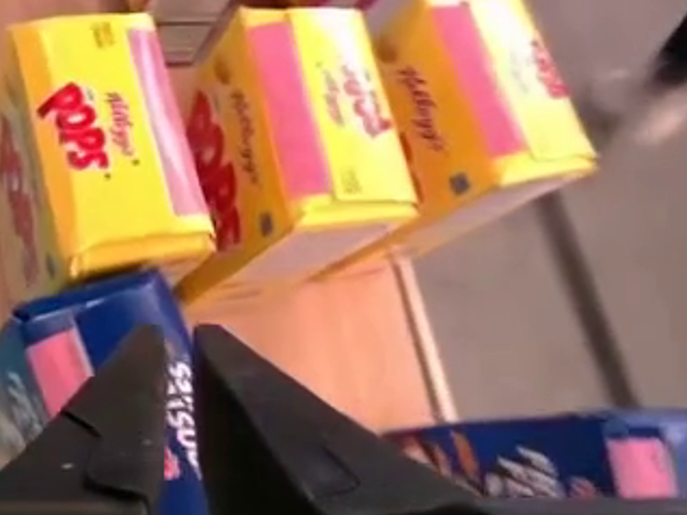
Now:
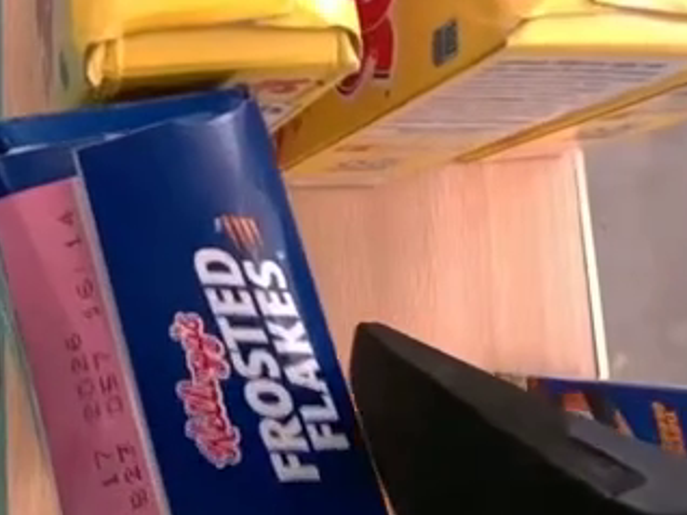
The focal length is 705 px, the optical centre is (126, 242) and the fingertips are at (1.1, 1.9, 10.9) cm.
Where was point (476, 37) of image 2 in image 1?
[280, 222]
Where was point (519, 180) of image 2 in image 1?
[359, 289]
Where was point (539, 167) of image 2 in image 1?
[372, 278]
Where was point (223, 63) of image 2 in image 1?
[142, 257]
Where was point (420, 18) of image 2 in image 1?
[252, 207]
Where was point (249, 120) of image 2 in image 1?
[160, 286]
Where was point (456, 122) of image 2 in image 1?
[287, 265]
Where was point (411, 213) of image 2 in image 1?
[283, 321]
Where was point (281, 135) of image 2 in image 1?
[181, 286]
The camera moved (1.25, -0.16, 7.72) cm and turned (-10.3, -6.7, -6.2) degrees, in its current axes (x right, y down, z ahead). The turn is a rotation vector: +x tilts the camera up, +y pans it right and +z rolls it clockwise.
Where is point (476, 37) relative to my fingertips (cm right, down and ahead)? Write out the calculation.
Same point in image 1: (280, 222)
Lens distortion: small
With the camera's turn undone = (280, 222) rotated by (10.3, 6.7, 6.2) degrees = (382, 113)
Parallax in x = 382 - 476 = -94 px
Pixels from centre = 382 - 126 = 256 px
Depth = (focal length * move right - pixels from centre * move ahead) / parallax = (705 * 1.25 - 256 * 7.72) / (-94) = (881.25 - 1976.32) / (-94) = -1095.07 / (-94) = 11.6 cm
Right of the camera = (x - centre x) * depth / focal length = (476 - 126) * 11.6 / 705 = 5.8 cm
Down from the camera = (y - centre y) * depth / focal length = (37 - 242) * 11.6 / 705 = -3.4 cm
Offset = (right, down, depth) - fingertips = (5.8, -3.4, 11.6) - (1.1, 1.9, 10.9) = (4.7, -5.3, 0.7) cm
Between the fingers? no
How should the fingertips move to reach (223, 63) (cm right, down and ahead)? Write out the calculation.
Same point in image 1: (142, 257)
Lens distortion: small
With the camera's turn undone = (142, 257) rotated by (10.3, 6.7, 6.2) degrees = (231, 135)
Parallax in y = 135 - 63 = 72 px
Pixels from centre = 135 - 242 = -107 px
Depth = (focal length * move down - pixels from centre * move ahead) / parallax = (705 * (-0.16) - (-107) * 7.72) / 72 = (-112.8 - (-826.04)) / 72 = 713.24 / 72 = 9.9 cm
Right of the camera = (x - centre x) * depth / focal length = (223 - 126) * 9.9 / 705 = 1.4 cm
Down from the camera = (y - centre y) * depth / focal length = (63 - 242) * 9.9 / 705 = -2.5 cm
Offset = (right, down, depth) - fingertips = (1.4, -2.5, 9.9) - (1.1, 1.9, 10.9) = (0.3, -4.4, -1.0) cm
Between the fingers? no
